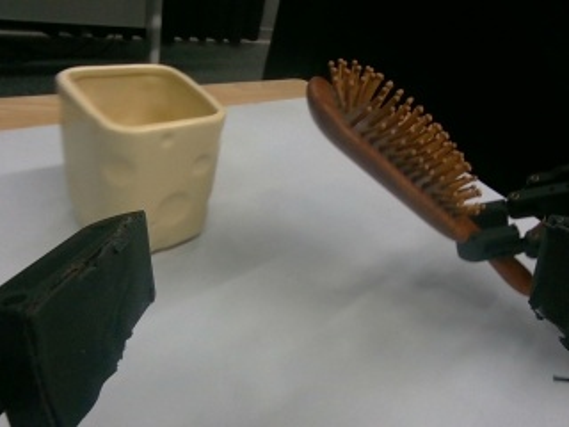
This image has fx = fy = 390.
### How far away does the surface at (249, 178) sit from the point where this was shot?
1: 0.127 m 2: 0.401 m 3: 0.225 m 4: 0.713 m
2

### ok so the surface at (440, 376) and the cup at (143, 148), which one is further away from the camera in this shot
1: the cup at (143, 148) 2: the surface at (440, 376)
2

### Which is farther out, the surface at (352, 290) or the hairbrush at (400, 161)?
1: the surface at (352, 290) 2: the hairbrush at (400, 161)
1

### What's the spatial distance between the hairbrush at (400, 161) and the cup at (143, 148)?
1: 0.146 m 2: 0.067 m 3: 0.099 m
1

